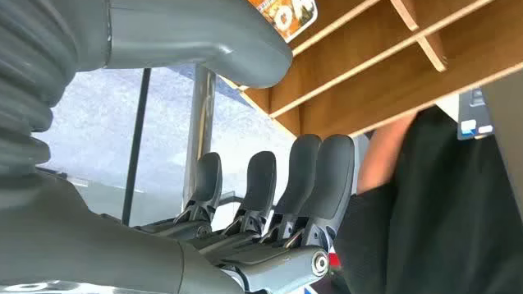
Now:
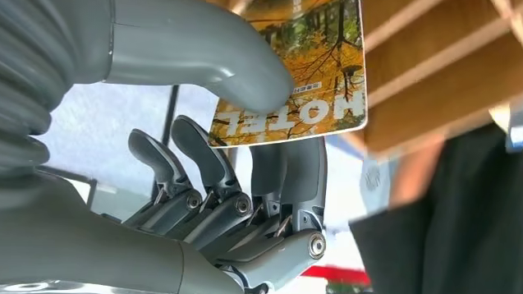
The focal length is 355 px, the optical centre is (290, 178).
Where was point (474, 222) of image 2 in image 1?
[432, 205]
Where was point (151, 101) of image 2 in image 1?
[121, 92]
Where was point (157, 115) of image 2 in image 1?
[127, 106]
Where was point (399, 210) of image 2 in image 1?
[366, 194]
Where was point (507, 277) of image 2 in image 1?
[462, 255]
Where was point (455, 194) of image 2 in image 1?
[415, 180]
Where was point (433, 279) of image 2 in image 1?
[396, 259]
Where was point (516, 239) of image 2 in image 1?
[469, 220]
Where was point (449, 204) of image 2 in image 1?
[410, 189]
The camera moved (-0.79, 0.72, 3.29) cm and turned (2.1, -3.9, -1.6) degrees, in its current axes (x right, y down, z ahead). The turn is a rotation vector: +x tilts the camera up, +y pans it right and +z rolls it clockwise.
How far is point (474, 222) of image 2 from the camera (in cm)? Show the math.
Same point in image 1: (432, 205)
Lens distortion: small
Without the rotation = (432, 205) rotated by (-2.1, 3.9, 1.6) degrees = (460, 224)
Parallax in x = 460 - 474 = -14 px
Pixels from centre = 460 - 290 = 170 px
Depth = (focal length × move right - pixels from centre × move ahead) / parallax = (355 × (-0.79) - 170 × 3.29) / (-14) = (-280.45 - 559.3) / (-14) = -839.75 / (-14) = 60.0 cm
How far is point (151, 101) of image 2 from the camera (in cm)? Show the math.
Same point in image 1: (121, 92)
Lens distortion: small
Without the rotation = (121, 92) rotated by (-2.1, 3.9, 1.6) degrees = (153, 104)
Parallax in y = 104 - 101 = 3 px, too small to triangulate
Depth by eye ≈ 180.0 cm
